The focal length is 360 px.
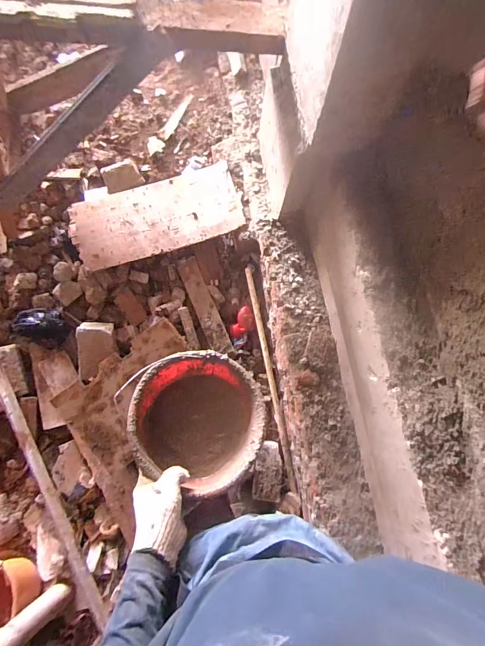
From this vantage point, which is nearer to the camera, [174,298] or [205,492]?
[205,492]

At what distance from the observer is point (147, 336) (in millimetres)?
1330

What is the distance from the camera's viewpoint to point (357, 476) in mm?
1077

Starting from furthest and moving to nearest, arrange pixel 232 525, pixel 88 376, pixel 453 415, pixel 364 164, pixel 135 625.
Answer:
pixel 88 376
pixel 364 164
pixel 453 415
pixel 232 525
pixel 135 625

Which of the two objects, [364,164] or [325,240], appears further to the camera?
[325,240]

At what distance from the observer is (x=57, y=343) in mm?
1401

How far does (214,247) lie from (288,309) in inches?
18.07

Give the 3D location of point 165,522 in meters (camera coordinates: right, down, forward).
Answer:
(-0.107, 0.276, 0.492)

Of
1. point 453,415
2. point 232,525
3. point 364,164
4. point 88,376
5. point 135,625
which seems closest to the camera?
point 135,625

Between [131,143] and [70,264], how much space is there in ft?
1.935

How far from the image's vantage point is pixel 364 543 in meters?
1.021

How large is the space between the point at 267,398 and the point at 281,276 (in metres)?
0.478

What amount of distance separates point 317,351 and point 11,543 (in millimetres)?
1319

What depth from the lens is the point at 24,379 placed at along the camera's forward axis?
4.564 ft

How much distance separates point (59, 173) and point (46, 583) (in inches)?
62.25

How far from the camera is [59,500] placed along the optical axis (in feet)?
4.339

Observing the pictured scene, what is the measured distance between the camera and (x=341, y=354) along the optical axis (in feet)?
3.794

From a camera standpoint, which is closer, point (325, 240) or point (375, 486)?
point (375, 486)

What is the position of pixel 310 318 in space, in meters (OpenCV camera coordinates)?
(0.230, -0.017, 1.205)

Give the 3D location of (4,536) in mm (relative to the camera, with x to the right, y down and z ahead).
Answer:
(-873, 782, 1305)

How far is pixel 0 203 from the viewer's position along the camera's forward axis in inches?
52.91

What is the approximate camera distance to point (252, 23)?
39.75 inches

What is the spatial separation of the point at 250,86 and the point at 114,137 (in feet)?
2.057
